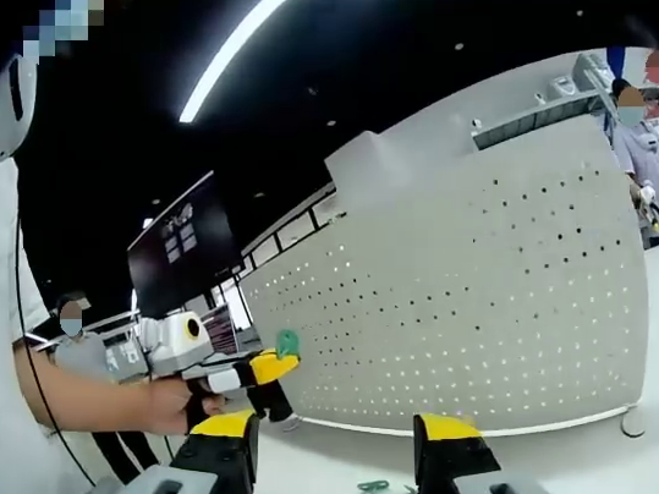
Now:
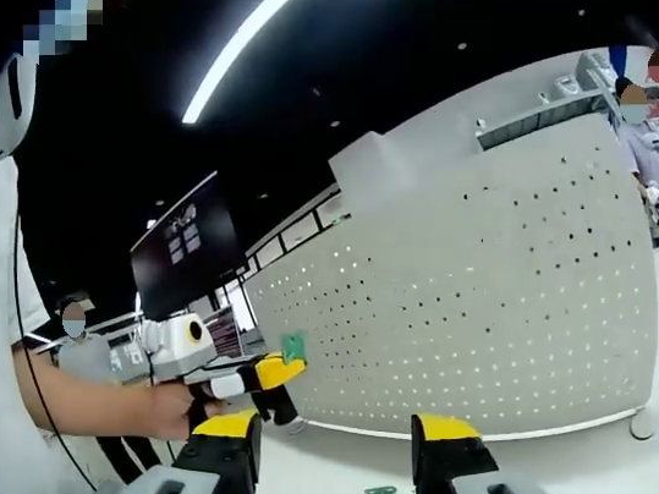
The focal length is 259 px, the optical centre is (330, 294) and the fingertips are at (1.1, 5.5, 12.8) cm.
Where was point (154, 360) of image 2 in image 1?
[153, 356]
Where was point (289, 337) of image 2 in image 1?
[284, 334]
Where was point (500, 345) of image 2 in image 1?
[490, 343]
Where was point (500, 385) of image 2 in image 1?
[491, 383]
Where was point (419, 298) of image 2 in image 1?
[411, 297]
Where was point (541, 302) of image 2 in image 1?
[530, 301]
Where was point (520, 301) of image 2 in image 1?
[509, 300]
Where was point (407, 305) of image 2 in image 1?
[399, 303]
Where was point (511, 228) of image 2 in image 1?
[501, 228]
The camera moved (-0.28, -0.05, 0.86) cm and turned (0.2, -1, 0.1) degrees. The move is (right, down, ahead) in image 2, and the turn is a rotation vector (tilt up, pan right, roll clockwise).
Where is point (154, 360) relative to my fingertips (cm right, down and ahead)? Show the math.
In image 1: (153, 356)
Lens distortion: too large to triangulate
Depth ≈ 23.7 cm
Right of the camera ≈ -19.9 cm
Down from the camera ≈ 7.4 cm
Offset = (right, down, depth) − fingertips = (-19.9, 7.4, 23.7) − (1.1, 5.5, 12.8) = (-21.0, 1.9, 10.9) cm
Would closing now pinch that exact spot? no
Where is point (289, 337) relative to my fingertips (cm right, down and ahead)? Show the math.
In image 1: (284, 334)
Lens distortion: small
With the camera's turn undone = (284, 334) rotated by (-0.2, 1, -0.1) degrees = (289, 335)
Shift in y = 335 − 337 = -2 px, too small to triangulate
Depth ≈ 25.9 cm
Right of the camera = (x − centre x) × depth / focal length = (289 − 330) × 25.9 / 259 = -4.1 cm
Down from the camera = (y − centre y) × depth / focal length = (337 − 294) × 25.9 / 259 = 4.3 cm
Offset = (right, down, depth) − fingertips = (-4.1, 4.3, 25.9) − (1.1, 5.5, 12.8) = (-5.2, -1.2, 13.1) cm
Would closing now pinch that exact spot? no
